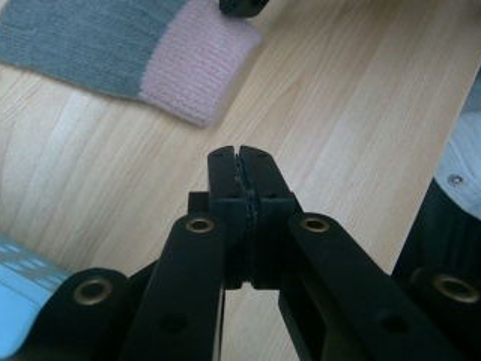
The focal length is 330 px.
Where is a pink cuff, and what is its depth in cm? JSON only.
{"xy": [197, 63], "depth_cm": 21.2}
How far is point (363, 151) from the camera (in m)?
0.236
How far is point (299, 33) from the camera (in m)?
0.241
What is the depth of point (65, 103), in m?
0.205
